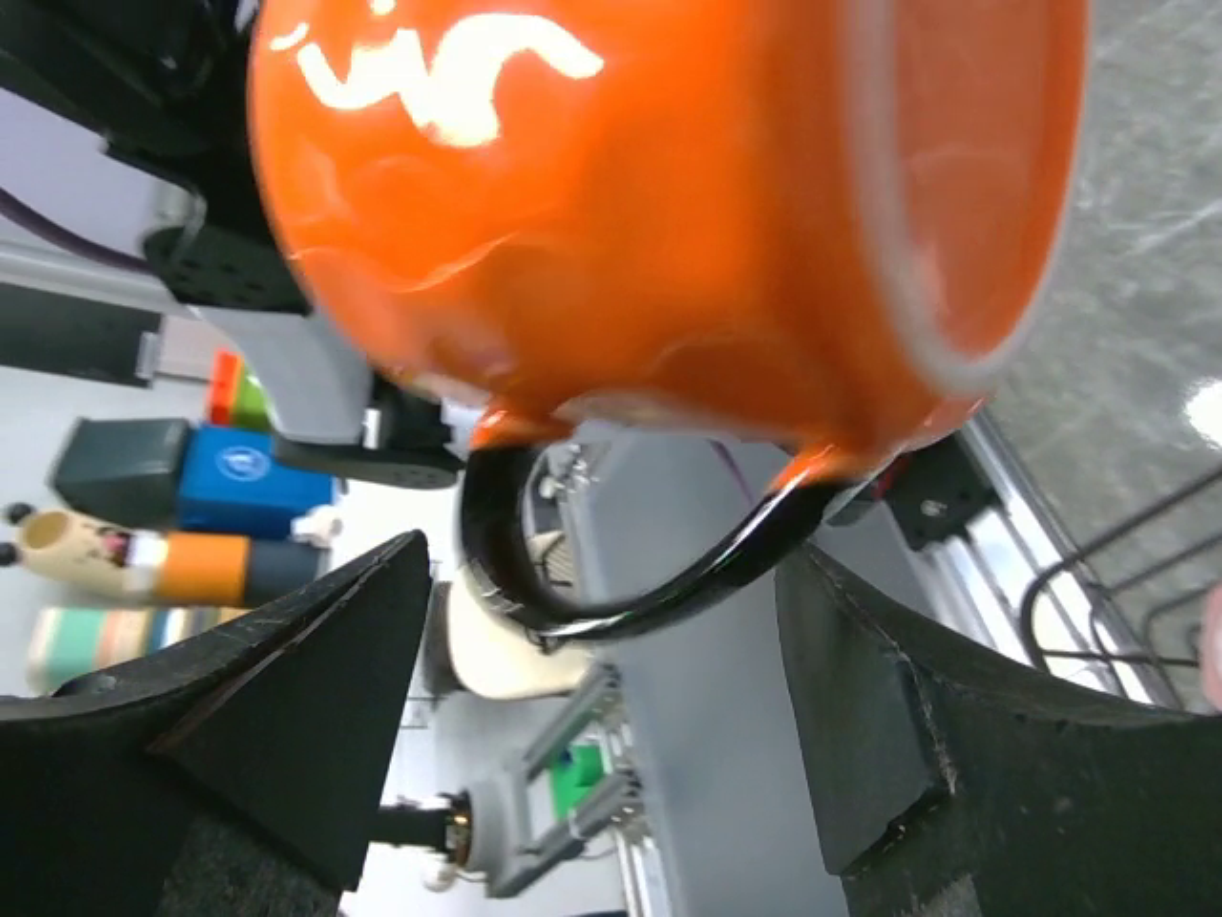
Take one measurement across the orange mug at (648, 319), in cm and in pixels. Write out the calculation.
Real size ≈ 9.1 cm
Endpoints: (335, 319), (1032, 319)
Size in pixels = 1032 − 335 = 697 px
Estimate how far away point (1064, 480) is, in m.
0.42
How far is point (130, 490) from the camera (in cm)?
223.1
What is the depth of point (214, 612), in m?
2.21
